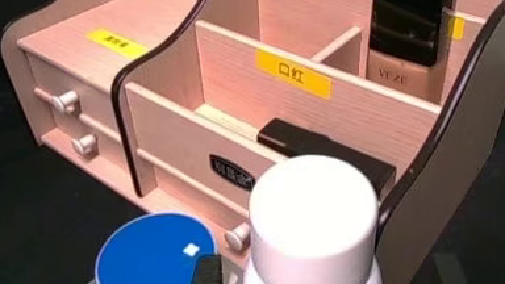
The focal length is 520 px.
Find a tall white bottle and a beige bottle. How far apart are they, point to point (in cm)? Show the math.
Tall white bottle: pixel (313, 282), depth ≈ 13.4 cm
Beige bottle: pixel (407, 58), depth ≈ 27.0 cm
Difference across the image ≈ 8.7 cm
Depth difference = 27.0 - 13.4 = 13.6 cm
Total distance = √(difference across the image² + depth difference²) = √(8.7² + 13.6²) = 16.1 cm
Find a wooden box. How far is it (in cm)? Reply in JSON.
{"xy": [155, 59], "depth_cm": 29.5}
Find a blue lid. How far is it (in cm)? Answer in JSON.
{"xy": [146, 259], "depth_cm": 23.1}
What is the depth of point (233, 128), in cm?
32.4
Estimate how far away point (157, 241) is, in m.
0.239
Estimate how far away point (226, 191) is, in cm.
27.1
